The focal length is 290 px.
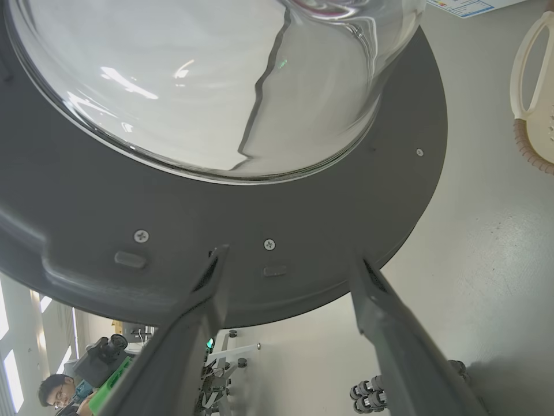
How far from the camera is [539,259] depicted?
38.7cm

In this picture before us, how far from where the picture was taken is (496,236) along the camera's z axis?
44.9cm

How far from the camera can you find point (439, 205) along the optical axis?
0.566 meters

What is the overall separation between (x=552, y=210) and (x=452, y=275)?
192 millimetres

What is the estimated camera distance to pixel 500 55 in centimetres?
47.4

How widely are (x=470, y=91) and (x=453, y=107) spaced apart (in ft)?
0.129

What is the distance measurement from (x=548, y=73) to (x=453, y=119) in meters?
0.282

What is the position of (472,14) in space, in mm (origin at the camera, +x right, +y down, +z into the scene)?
(346, -341, 480)

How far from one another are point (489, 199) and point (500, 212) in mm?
30

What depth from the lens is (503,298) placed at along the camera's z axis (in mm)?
424

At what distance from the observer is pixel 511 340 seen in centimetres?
40.3

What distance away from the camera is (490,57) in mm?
489

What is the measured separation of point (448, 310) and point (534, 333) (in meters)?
0.140

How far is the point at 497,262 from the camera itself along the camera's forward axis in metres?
0.442

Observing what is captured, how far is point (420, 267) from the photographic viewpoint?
58.5cm

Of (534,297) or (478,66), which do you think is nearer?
(534,297)

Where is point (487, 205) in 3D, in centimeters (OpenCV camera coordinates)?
(35.8, -0.4, 47.0)

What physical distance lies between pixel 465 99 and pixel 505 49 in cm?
9.7

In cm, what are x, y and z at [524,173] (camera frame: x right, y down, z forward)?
(37.9, -5.4, 42.1)

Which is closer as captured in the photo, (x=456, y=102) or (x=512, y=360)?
(x=512, y=360)
